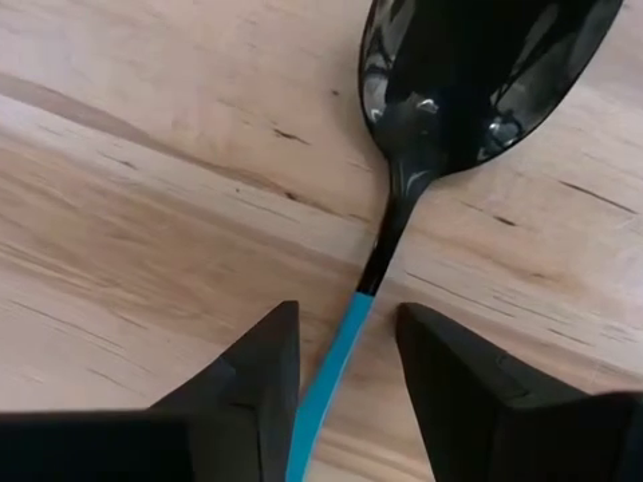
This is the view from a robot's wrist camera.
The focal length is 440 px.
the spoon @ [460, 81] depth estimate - 8.7 centimeters.
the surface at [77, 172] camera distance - 10.0 centimeters.
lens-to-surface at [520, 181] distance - 10.1 centimeters.
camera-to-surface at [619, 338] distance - 11.2 centimeters.
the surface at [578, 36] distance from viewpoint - 8.3 centimeters.
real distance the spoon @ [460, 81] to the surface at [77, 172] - 8.8 centimeters.
